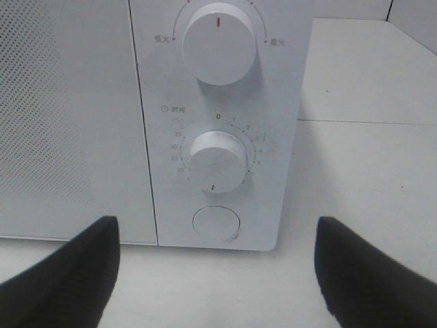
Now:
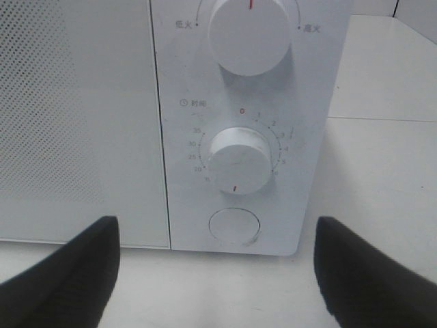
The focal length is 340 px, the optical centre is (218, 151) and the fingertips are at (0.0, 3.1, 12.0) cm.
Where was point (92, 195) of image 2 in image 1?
[83, 194]
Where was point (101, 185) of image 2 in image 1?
[91, 184]
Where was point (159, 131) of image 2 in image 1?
[143, 134]
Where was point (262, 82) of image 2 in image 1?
[235, 90]
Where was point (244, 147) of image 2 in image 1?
[220, 149]
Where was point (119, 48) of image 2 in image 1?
[104, 57]
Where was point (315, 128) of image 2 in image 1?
[285, 132]
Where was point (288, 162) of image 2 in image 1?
[263, 163]
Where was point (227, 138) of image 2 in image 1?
[205, 141]
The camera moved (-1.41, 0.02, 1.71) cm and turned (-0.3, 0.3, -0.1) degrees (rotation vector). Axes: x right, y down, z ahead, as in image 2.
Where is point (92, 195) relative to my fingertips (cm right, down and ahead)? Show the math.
In image 1: (83, 194)
Lens distortion: small
Without the rotation = (83, 194) rotated by (0.3, -0.3, 0.1) degrees = (81, 192)
Parallax in x = 81 - 92 = -11 px
Pixels from centre = 81 - 218 = -137 px
Depth = (focal length * move right - pixels from centre * move ahead) / parallax = (340 * (-1.41) - (-137) * 1.71) / (-11) = (-479.4 - (-234.27)) / (-11) = -245.13 / (-11) = 22.3 cm
Right of the camera = (x - centre x) * depth / focal length = (92 - 218) * 22.3 / 340 = -8.3 cm
Down from the camera = (y - centre y) * depth / focal length = (195 - 151) * 22.3 / 340 = 2.9 cm
From the fingertips = (right, down, depth) - fingertips = (-8.3, 2.9, 22.3) - (0.0, 3.1, 12.0) = (-8.3, -0.2, 10.3) cm
Between the fingers? no
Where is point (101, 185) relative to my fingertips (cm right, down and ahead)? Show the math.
In image 1: (91, 184)
Lens distortion: small
Without the rotation = (91, 184) rotated by (0.3, -0.3, 0.1) degrees = (89, 182)
Parallax in x = 89 - 101 = -12 px
Pixels from centre = 89 - 218 = -129 px
Depth = (focal length * move right - pixels from centre * move ahead) / parallax = (340 * (-1.41) - (-129) * 1.71) / (-12) = (-479.4 - (-220.59)) / (-12) = -258.81 / (-12) = 21.6 cm
Right of the camera = (x - centre x) * depth / focal length = (101 - 218) * 21.6 / 340 = -7.4 cm
Down from the camera = (y - centre y) * depth / focal length = (185 - 151) * 21.6 / 340 = 2.2 cm
From the fingertips = (right, down, depth) - fingertips = (-7.4, 2.2, 21.6) - (0.0, 3.1, 12.0) = (-7.4, -0.9, 9.6) cm
Between the fingers? no
